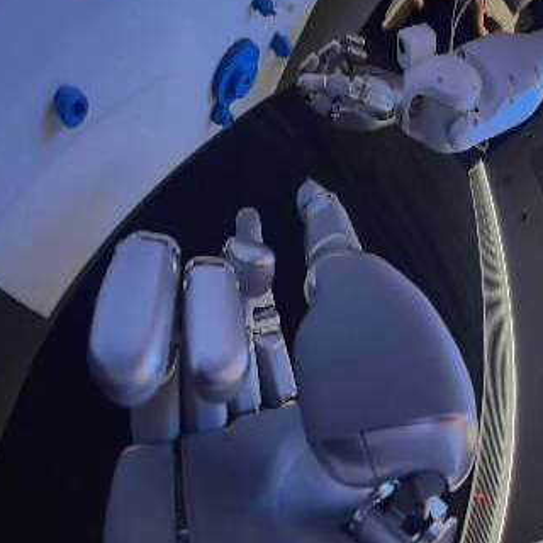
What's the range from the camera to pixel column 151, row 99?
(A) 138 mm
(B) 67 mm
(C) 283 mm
A

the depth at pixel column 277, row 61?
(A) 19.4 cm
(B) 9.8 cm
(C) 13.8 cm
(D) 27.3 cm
D

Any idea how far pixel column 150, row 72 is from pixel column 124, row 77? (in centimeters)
2.1 cm

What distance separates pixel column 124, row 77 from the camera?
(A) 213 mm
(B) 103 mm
B

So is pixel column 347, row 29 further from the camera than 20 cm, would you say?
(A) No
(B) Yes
B

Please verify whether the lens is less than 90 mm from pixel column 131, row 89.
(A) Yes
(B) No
B

